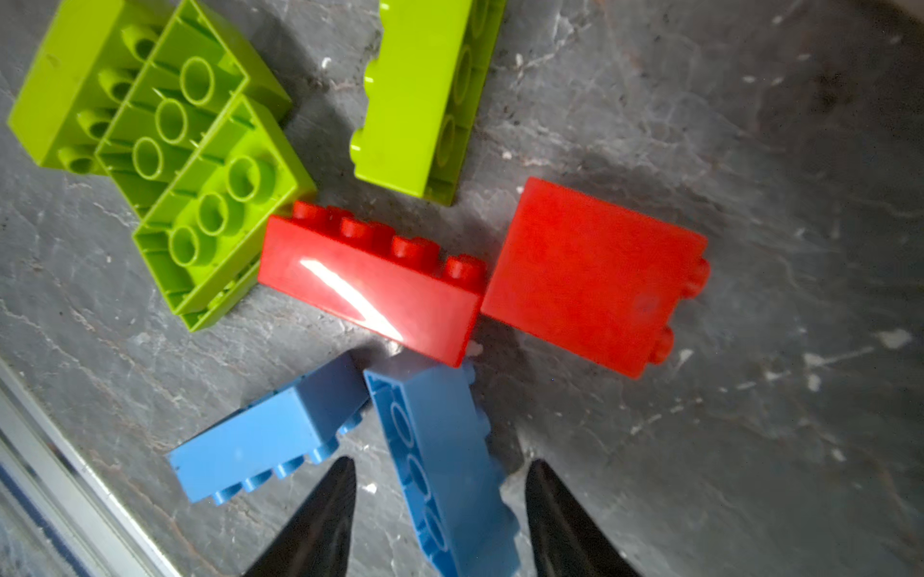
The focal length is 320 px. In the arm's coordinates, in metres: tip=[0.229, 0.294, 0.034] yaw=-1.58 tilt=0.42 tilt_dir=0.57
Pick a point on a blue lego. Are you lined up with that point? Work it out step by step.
Blue lego: pixel (434, 423)
Spot straight below the gripper: (450, 473)
Error right in the image ≈ -0.002 m
Error up in the image ≈ 0.018 m
Image right, in the arm's axes = (cos(yaw), sin(yaw)) = (cos(-1.58), sin(-1.58)) = (-0.009, -1.000)
Image up, in the arm's axes = (-sin(yaw), cos(yaw)) = (1.000, -0.009)
Move = error right × image right + error up × image up = -0.002 × (-0.009, -1.000) + 0.018 × (1.000, -0.009) = (0.018, 0.002) m
Goal = tip + move = (0.229, 0.294) + (0.018, 0.002) = (0.247, 0.296) m
Distance to move = √(0.018² + 0.002²) = 0.018 m
Lined up (within 0.02 m)? 0.018 < 0.02, so yes
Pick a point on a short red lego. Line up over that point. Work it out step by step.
Short red lego: pixel (598, 269)
Spot straight below the gripper: (450, 473)
Error right in the image ≈ 0.034 m
Error up in the image ≈ 0.057 m
Image right, in the arm's axes = (cos(yaw), sin(yaw)) = (cos(-1.58), sin(-1.58)) = (-0.009, -1.000)
Image up, in the arm's axes = (-sin(yaw), cos(yaw)) = (1.000, -0.009)
Move = error right × image right + error up × image up = 0.034 × (-0.009, -1.000) + 0.057 × (1.000, -0.009) = (0.057, -0.035) m
Goal = tip + move = (0.229, 0.294) + (0.057, -0.035) = (0.286, 0.259) m
Distance to move = √(0.057² + (-0.035)²) = 0.067 m
Lined up already (within 0.02 m)? 0.067 ≥ 0.02, so no
